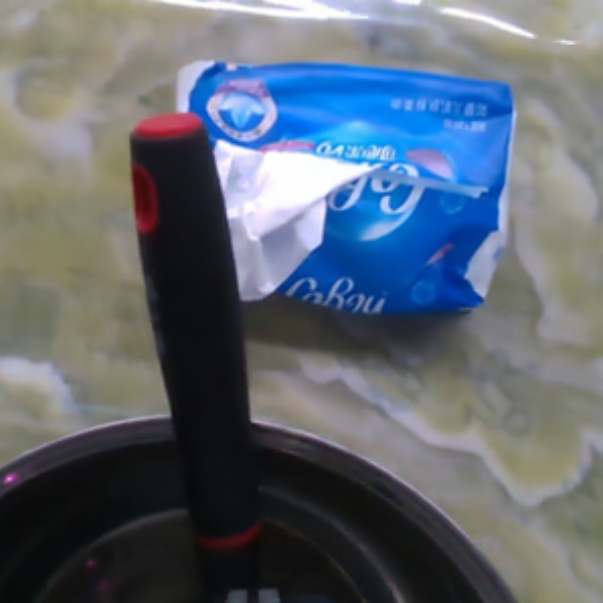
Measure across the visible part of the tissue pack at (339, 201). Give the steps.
Physical span ~ 10.6 cm
Endpoints: (333, 307), (348, 64)
Apparent span = sqrt((348 - 333)**2 + (307 - 64)**2) = 243 px
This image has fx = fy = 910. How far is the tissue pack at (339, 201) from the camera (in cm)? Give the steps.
Depth = focal length * physical span / apparent span = 910 * 10.6 / 243 = 39.7 cm
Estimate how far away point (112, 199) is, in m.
0.425
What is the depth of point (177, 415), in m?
0.263
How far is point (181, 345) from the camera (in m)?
0.249
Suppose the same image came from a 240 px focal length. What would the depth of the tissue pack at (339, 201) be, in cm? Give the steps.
Depth = focal length * physical span / apparent span = 240 * 10.6 / 243 = 10.5 cm
